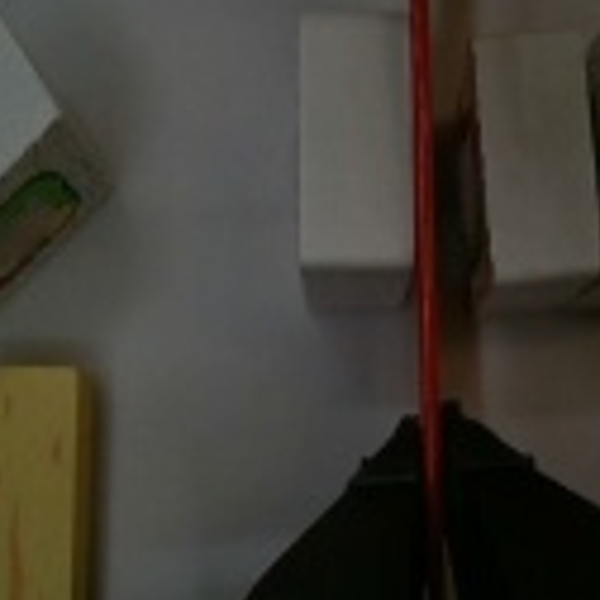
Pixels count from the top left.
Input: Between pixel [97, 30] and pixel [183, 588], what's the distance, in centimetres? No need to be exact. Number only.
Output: 9
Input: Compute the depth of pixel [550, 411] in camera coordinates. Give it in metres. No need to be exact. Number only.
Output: 0.16
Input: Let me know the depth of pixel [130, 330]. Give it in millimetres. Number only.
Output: 169
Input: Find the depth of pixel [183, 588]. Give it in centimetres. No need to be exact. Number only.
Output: 16
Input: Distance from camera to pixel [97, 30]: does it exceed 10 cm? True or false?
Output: true
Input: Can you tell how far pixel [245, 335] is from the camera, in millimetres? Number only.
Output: 168
